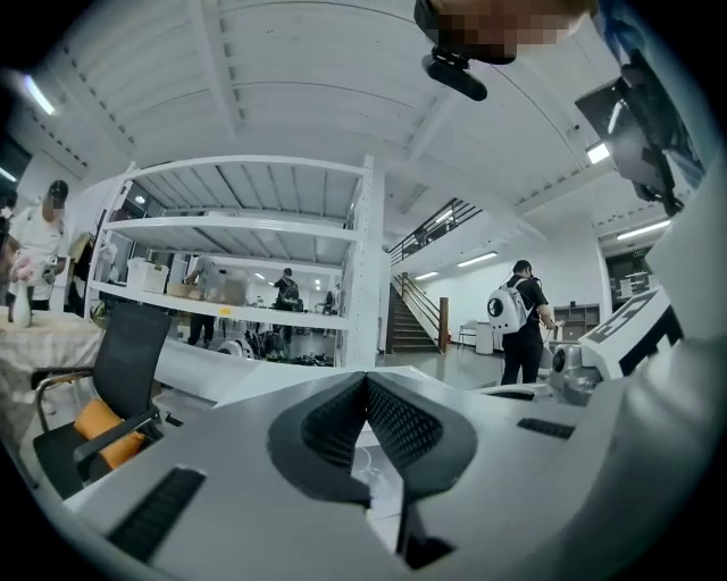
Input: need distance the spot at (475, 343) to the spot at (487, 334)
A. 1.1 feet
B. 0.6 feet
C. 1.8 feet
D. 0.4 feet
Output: C. 1.8 feet
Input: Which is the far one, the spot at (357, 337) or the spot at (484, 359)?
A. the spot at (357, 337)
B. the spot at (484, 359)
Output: B. the spot at (484, 359)
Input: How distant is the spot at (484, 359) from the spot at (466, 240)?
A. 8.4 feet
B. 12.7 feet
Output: A. 8.4 feet
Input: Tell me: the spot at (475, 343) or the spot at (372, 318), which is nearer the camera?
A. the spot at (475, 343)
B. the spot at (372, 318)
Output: B. the spot at (372, 318)
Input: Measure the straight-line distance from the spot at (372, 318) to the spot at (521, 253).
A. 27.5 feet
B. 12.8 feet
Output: B. 12.8 feet
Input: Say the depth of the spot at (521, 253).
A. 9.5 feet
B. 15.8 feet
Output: A. 9.5 feet
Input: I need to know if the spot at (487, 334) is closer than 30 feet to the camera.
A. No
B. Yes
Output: B. Yes
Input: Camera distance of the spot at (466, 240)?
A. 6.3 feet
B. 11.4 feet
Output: B. 11.4 feet
